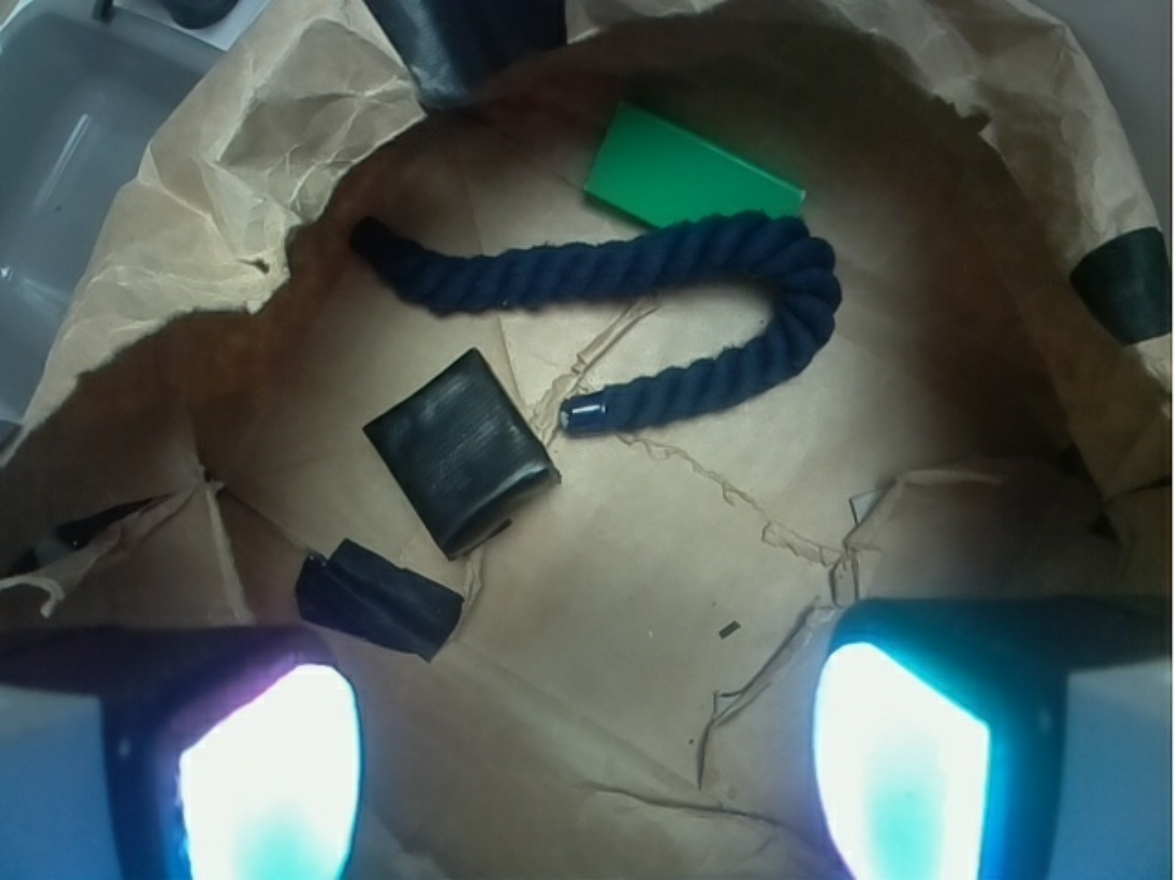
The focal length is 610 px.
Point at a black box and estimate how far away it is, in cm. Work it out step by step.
Position in the image: (461, 453)
Edge pixels: (419, 390), (505, 518)
Size in the image = √((505 - 419)² + (518 - 390)²) = 154 px
True size ≈ 4.5 cm
Distance = focal length · true size / size in the image = 610 · 4.5 / 154 = 17.8 cm
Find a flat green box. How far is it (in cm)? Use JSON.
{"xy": [690, 175], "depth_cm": 17.3}
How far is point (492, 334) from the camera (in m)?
0.20
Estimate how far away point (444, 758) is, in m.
0.20
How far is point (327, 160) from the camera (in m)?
0.11
